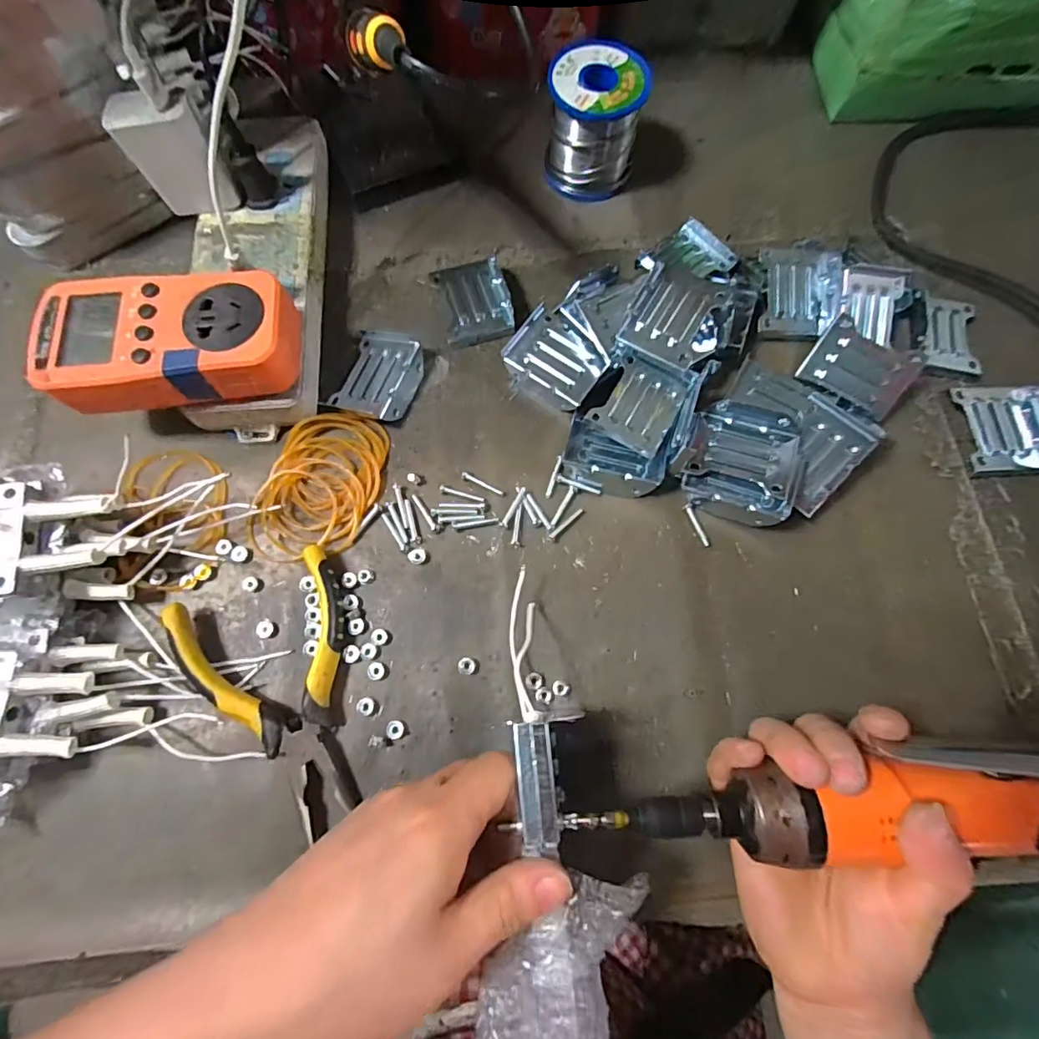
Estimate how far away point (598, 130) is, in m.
0.330
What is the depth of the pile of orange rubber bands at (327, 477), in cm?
30.7
